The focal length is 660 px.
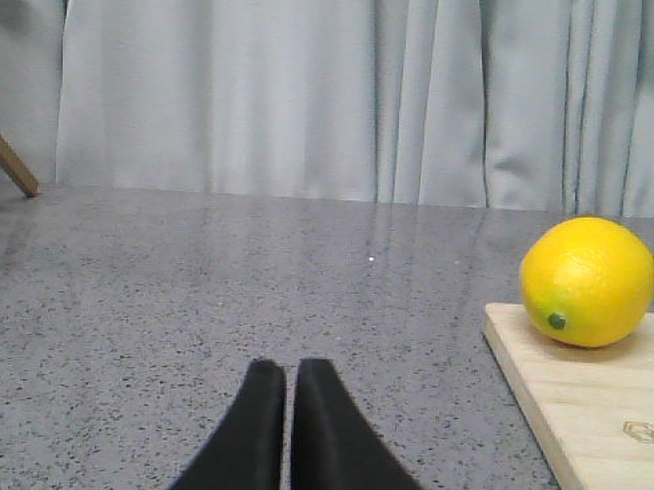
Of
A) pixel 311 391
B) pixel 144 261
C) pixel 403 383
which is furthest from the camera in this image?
pixel 144 261

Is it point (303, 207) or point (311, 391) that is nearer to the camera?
point (311, 391)

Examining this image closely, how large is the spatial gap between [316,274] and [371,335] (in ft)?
0.357

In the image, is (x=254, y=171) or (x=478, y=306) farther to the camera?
(x=254, y=171)

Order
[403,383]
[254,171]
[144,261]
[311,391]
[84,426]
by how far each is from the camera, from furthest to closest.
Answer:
[254,171] → [144,261] → [403,383] → [84,426] → [311,391]

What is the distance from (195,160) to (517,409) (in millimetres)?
501

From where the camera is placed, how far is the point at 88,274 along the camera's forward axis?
0.491 meters

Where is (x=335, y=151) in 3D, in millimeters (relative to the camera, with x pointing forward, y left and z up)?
(732, -10, 105)

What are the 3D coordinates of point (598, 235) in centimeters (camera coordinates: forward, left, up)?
(36.2, -14.4, 0.5)

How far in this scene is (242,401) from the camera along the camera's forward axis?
3.76 inches

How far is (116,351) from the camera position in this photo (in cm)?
38.0

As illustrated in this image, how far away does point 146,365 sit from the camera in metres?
0.367

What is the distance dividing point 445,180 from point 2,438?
54.3 cm

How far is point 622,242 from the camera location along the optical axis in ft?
1.183

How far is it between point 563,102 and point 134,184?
0.479 m

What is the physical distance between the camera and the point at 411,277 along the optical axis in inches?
20.65

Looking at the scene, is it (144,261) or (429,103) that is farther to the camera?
(429,103)

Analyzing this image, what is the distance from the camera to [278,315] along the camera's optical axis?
43.9 cm

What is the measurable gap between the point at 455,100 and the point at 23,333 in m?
0.493

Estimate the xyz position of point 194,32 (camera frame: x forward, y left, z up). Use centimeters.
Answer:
(70.3, 14.5, 23.1)

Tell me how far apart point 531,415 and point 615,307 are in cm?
7.3

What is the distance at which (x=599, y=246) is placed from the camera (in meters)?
0.356

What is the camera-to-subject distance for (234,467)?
0.079m
